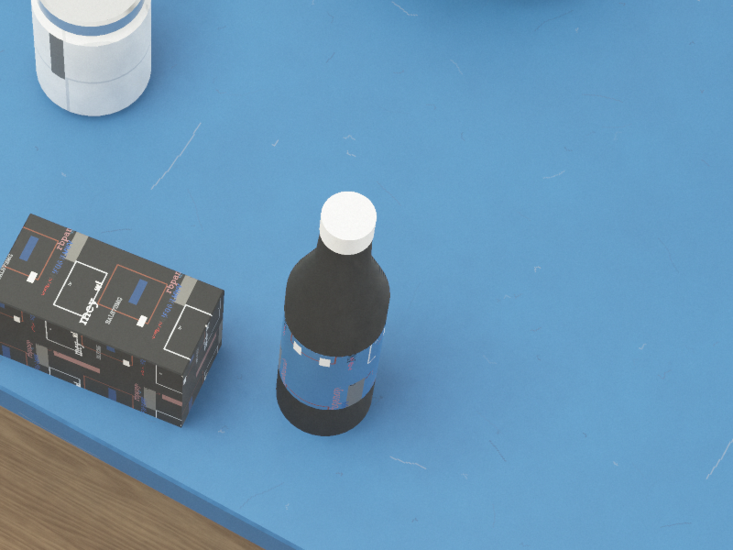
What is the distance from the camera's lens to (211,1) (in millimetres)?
1746

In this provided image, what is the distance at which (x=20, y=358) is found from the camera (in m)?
1.610

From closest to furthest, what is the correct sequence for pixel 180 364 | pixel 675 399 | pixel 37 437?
pixel 180 364 → pixel 675 399 → pixel 37 437

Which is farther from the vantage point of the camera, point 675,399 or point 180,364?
point 675,399

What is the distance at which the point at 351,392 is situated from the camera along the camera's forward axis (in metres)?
1.558

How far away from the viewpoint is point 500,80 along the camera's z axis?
1734 millimetres

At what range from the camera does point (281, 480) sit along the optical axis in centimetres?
159.3

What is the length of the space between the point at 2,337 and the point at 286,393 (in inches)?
6.95

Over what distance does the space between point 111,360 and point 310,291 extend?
0.154 metres

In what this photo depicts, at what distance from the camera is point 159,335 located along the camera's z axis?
5.072 ft

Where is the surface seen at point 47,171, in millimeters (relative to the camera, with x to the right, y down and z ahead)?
(-205, -66, 1678)

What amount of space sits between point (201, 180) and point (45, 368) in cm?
16.8

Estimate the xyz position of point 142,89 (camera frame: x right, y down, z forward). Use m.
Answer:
(-0.145, -0.120, 1.699)

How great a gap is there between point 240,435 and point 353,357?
0.415 ft

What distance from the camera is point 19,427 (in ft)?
8.042

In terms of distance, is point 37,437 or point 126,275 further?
point 37,437

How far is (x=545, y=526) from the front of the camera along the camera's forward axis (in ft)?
5.224

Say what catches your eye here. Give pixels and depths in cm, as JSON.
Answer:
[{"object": "box", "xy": [108, 320], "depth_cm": 154.8}]
